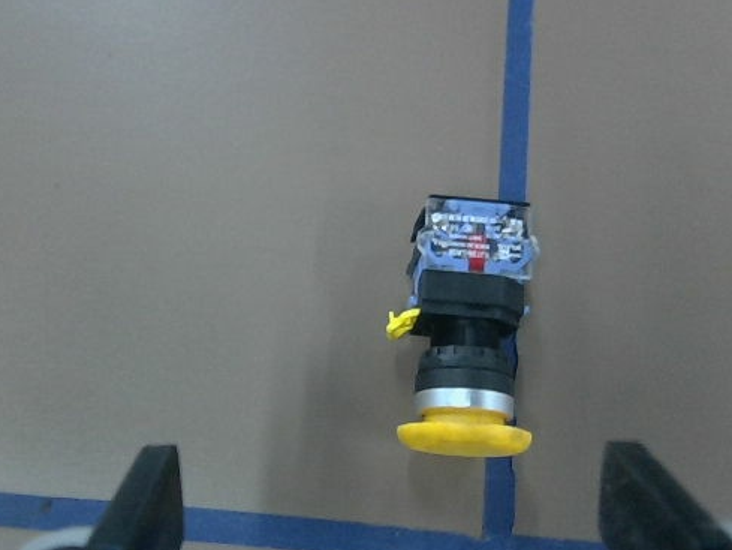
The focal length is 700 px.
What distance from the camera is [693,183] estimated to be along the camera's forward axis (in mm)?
256

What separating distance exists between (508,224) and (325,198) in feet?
0.211

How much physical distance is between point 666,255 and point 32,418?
0.219 metres

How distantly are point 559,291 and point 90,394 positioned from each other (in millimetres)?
159

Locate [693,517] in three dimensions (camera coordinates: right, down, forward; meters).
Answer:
(0.053, 0.039, 0.114)

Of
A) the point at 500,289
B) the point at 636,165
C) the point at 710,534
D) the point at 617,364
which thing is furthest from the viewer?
the point at 636,165

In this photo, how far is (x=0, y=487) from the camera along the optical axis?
210mm

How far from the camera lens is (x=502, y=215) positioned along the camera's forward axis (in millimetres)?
218

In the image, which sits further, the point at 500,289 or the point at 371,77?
the point at 371,77

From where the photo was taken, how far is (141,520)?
0.381 feet

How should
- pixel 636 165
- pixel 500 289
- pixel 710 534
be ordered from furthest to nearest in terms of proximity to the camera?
pixel 636 165
pixel 500 289
pixel 710 534

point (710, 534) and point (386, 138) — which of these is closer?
point (710, 534)

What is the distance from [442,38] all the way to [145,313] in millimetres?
147

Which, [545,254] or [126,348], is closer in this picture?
[126,348]

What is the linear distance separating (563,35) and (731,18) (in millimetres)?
67

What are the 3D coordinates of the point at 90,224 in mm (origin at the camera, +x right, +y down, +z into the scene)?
(-94, -17, 235)

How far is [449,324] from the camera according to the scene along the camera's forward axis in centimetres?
21.0

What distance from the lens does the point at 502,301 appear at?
8.23 inches

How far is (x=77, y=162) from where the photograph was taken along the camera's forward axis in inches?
9.46

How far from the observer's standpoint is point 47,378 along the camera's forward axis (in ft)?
0.723

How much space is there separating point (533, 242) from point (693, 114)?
9.7 centimetres

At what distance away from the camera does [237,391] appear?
22.4 cm

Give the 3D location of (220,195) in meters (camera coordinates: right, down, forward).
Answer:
(-0.050, -0.027, 0.241)
